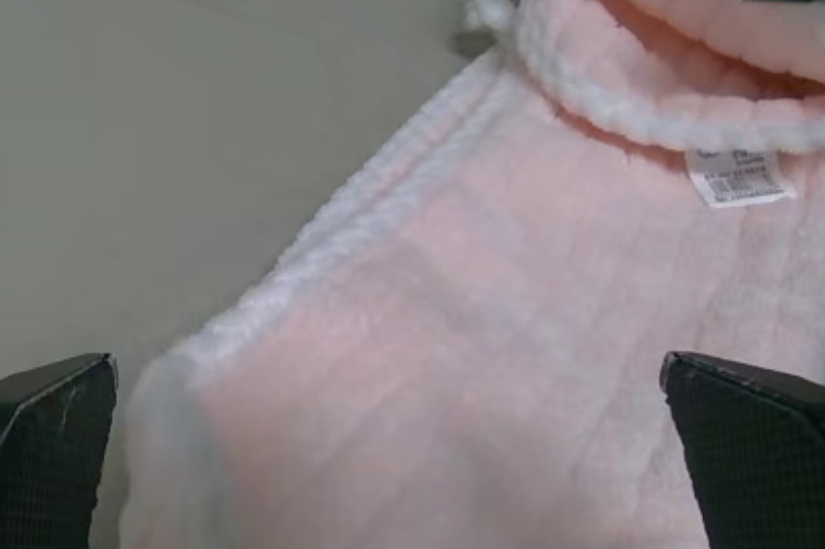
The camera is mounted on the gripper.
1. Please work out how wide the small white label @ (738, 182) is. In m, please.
Around 0.025m, I'd say.
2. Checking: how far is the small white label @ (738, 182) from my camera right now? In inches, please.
It's about 8.5in away.
